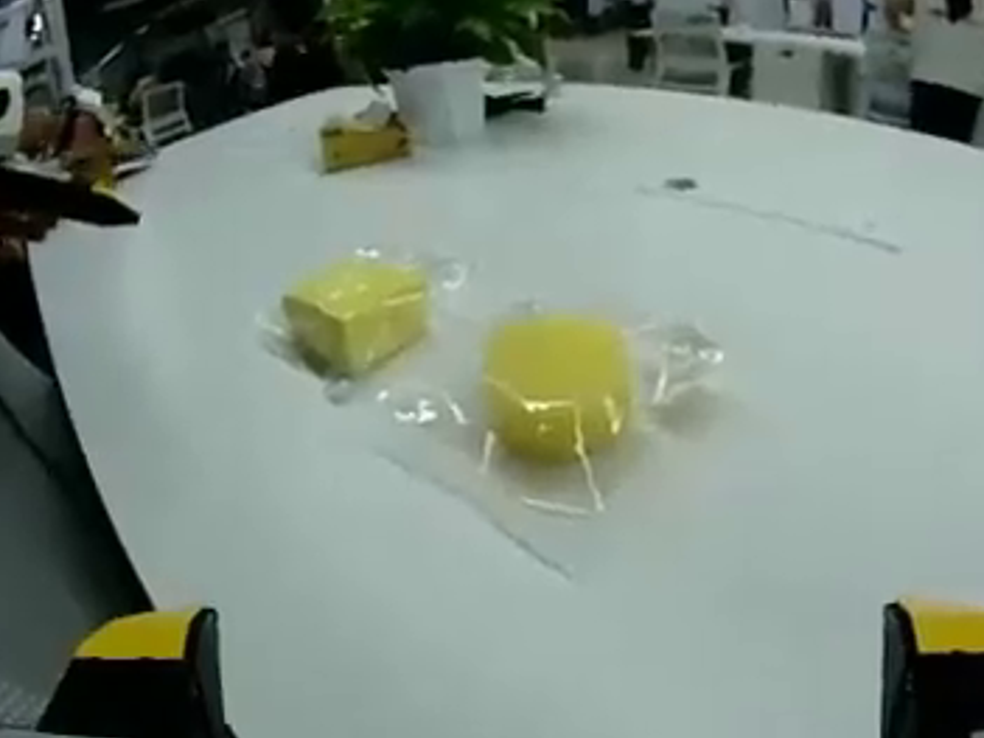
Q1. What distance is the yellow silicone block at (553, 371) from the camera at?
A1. Approx. 28.1 centimeters.

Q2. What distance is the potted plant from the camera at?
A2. Approx. 73.1 centimeters.

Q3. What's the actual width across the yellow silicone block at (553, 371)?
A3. Approx. 6.9 centimeters.

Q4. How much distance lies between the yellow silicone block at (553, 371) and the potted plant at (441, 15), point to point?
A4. Approx. 68.1 centimeters.

